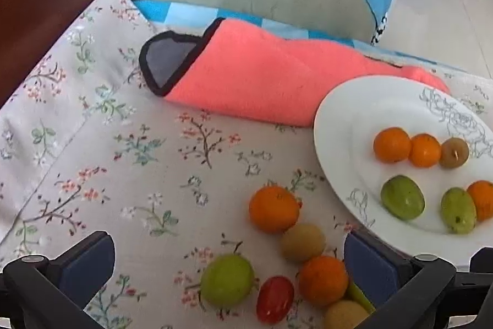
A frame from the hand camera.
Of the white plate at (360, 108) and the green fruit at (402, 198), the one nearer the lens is the green fruit.
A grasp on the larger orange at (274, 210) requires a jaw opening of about 3.2 cm.
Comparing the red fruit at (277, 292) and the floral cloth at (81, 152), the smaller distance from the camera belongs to the red fruit.
